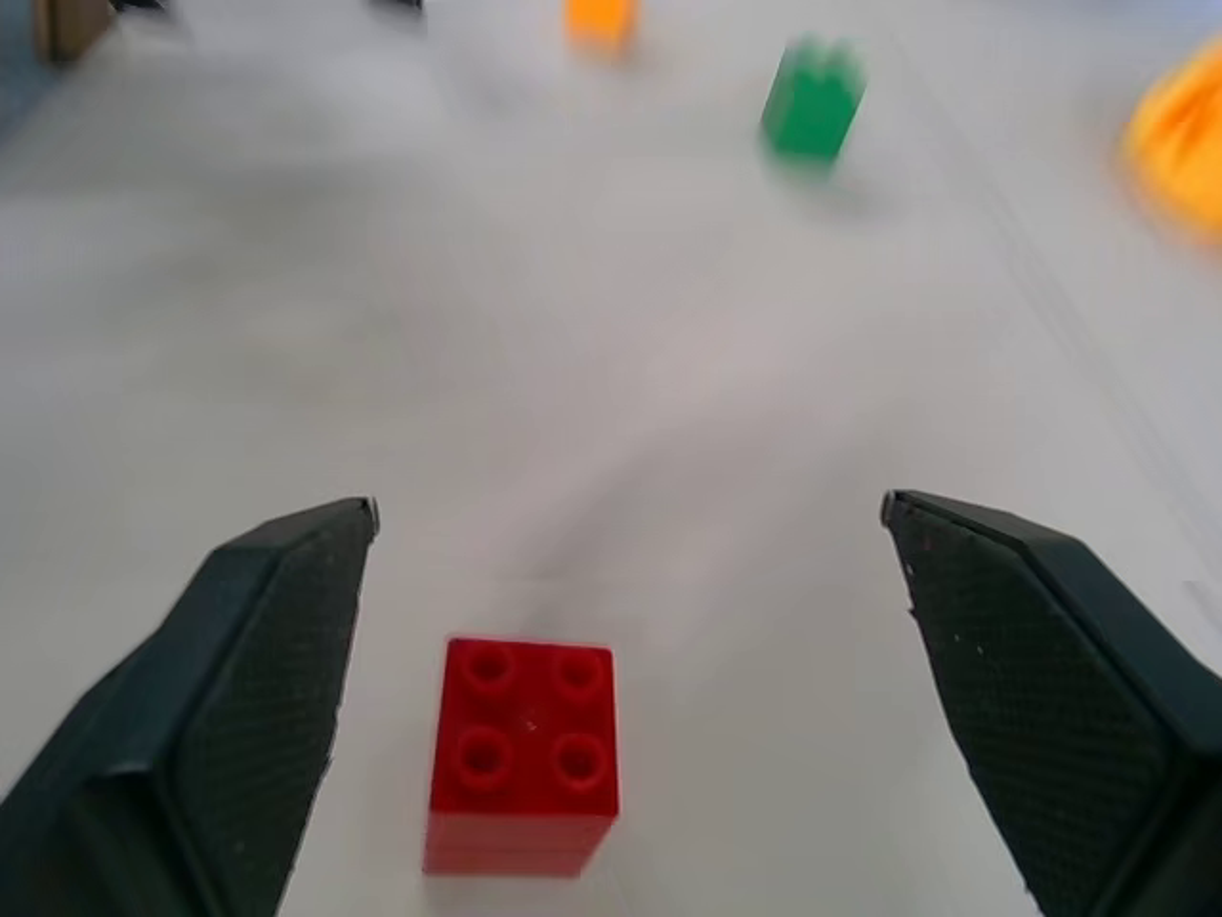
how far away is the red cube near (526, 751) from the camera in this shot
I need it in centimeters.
13.0
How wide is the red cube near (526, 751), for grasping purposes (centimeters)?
3.1
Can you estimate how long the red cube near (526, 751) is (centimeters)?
4.6
